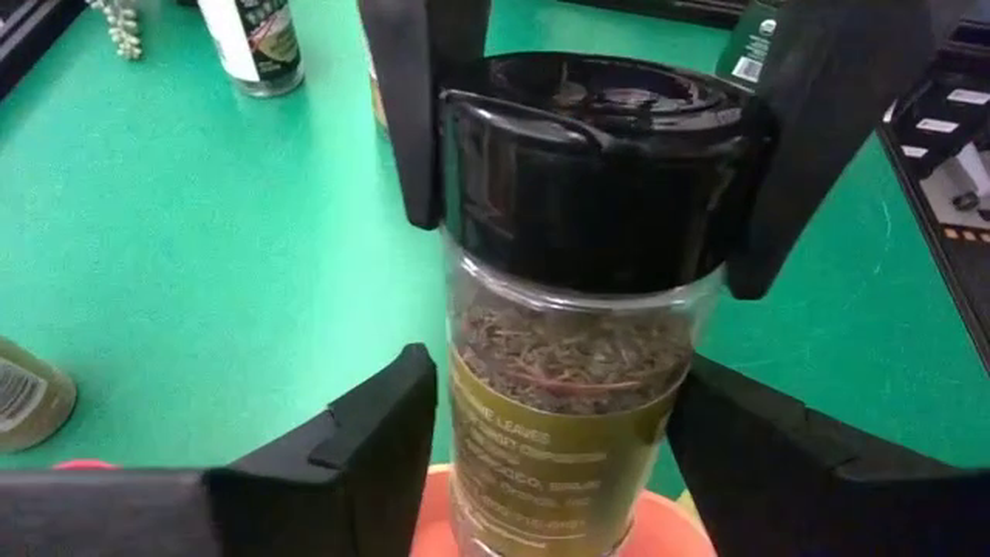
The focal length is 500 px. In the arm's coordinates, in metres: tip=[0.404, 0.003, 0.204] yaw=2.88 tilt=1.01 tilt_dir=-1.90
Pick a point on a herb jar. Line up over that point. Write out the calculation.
Herb jar: pixel (565, 331)
Going straight down, the gripper lands at: (546, 370)
Error right in the picture ≈ -0.005 m (as if seen from straight overhead; perspective puts the point's pixel right of the landing spot)
Error up in the picture ≈ -0.017 m (as if seen from straight overhead; perspective puts the point's pixel above the landing spot)
Picture right, in the arm's axes = (cos(yaw), sin(yaw)) = (cos(2.88), sin(2.88)) = (-0.966, 0.259)
Picture up, in the arm's axes = (-sin(yaw), cos(yaw)) = (-0.259, -0.966)
Move = error right × picture right + error up × picture up = -0.005 × (-0.966, 0.259) + (-0.017) × (-0.259, -0.966) = (0.009, 0.015) m
New position = tip + move = (0.404, 0.003) + (0.009, 0.015) = (0.413, 0.018) m
Distance to move = √(0.009² + 0.015²) = 0.017 m
Lined up already (within 0.02 m)? 0.017 < 0.02, so yes
